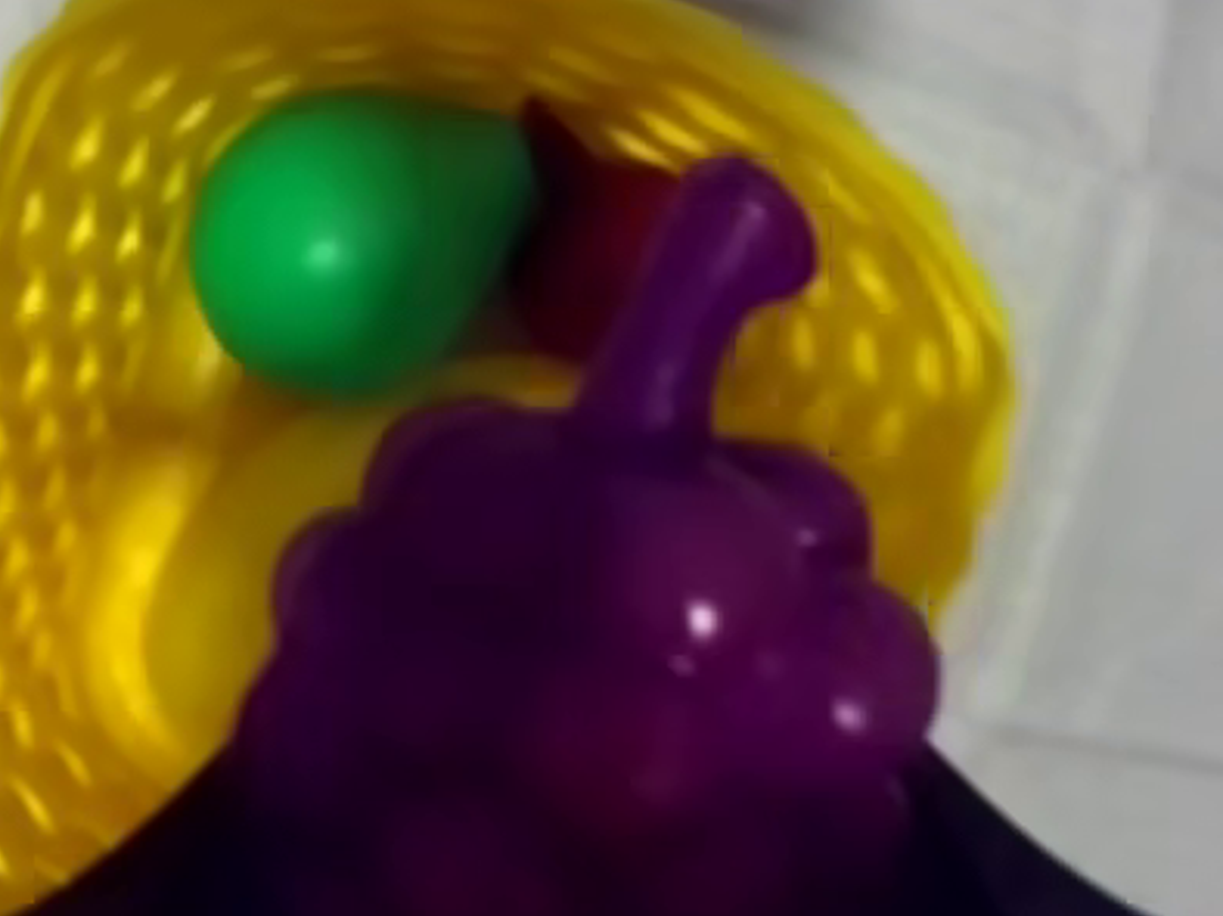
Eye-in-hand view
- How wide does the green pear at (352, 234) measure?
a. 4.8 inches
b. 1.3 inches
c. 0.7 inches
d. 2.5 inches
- d. 2.5 inches
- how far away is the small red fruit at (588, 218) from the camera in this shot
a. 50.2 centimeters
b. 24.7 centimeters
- b. 24.7 centimeters
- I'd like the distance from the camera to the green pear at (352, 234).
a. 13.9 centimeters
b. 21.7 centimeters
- b. 21.7 centimeters
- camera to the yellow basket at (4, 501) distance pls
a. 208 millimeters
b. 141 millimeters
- a. 208 millimeters
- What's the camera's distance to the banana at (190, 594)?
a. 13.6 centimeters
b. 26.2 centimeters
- b. 26.2 centimeters
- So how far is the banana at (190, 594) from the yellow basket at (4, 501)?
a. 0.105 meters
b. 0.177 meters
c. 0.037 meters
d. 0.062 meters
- d. 0.062 meters
